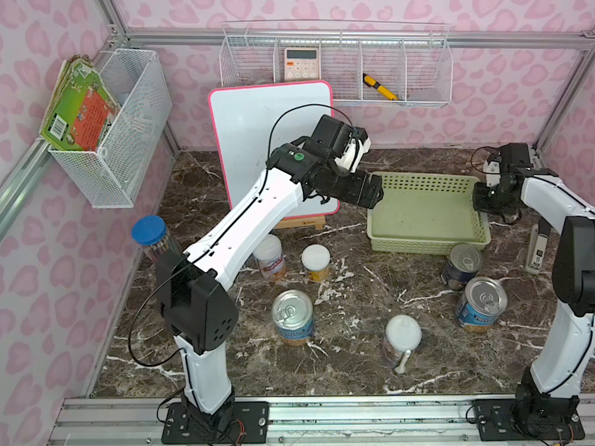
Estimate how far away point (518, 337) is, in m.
0.85
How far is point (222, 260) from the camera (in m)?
0.48
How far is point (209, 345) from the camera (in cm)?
49.3
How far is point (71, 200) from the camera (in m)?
0.80
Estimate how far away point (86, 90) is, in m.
0.76
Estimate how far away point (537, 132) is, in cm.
123.8
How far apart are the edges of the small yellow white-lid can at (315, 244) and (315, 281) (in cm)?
8.9
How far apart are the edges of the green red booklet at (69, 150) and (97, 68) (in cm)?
17.3
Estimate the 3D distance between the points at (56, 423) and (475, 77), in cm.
126.6
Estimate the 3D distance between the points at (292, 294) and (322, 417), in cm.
24.8
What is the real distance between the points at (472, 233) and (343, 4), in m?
0.67
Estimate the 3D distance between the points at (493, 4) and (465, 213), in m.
0.53
